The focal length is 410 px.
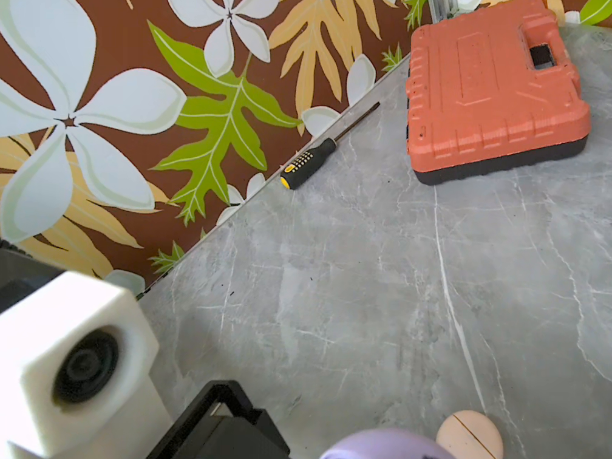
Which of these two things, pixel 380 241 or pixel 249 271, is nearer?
pixel 380 241

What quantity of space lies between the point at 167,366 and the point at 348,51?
0.525m

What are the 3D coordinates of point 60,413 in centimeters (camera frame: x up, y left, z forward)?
(-4.1, 5.6, 10.5)

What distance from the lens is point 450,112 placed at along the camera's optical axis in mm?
455

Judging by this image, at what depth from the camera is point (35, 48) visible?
1.600 feet

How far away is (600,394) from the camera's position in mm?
272

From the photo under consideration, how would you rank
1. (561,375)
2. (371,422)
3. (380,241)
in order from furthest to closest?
(380,241) → (371,422) → (561,375)

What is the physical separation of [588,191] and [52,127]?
589 millimetres

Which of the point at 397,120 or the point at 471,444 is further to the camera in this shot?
the point at 397,120

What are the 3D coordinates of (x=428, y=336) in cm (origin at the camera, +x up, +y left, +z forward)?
(-9.4, -11.7, 36.6)

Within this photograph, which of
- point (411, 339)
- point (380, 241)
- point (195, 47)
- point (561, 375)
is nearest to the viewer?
point (561, 375)

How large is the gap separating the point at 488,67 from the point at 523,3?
13.3cm

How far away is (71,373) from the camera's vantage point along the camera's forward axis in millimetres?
110

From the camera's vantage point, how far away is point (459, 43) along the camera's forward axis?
53.1cm

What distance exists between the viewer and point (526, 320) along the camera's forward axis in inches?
13.02

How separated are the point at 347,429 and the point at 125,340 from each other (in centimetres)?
27.9

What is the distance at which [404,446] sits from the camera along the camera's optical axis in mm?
103

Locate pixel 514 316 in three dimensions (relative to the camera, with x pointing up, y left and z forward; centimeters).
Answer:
(-7.3, -18.8, 33.8)

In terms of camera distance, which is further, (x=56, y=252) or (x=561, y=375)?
(x=56, y=252)

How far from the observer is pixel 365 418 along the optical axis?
0.348 metres

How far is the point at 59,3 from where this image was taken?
484 mm

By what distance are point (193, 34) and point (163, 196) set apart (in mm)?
205

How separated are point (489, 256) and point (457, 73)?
23.1 centimetres
